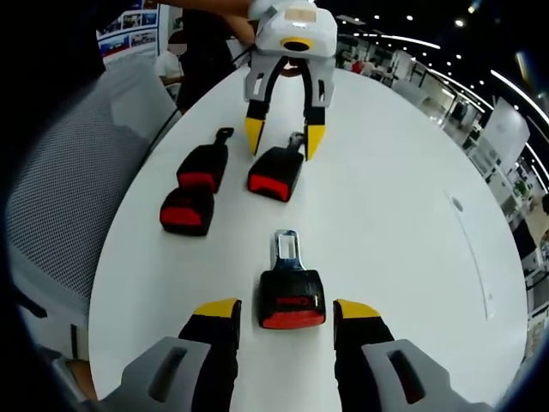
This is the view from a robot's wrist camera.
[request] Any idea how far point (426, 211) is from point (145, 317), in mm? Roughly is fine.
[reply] 405 mm
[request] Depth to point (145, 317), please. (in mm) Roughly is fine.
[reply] 115 mm
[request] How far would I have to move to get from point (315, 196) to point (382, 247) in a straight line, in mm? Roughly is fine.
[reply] 103 mm
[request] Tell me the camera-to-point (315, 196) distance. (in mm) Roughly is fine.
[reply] 221 mm
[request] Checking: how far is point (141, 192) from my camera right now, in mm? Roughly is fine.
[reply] 196 mm
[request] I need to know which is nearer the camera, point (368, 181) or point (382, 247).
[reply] point (382, 247)
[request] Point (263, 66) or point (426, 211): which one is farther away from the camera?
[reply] point (426, 211)
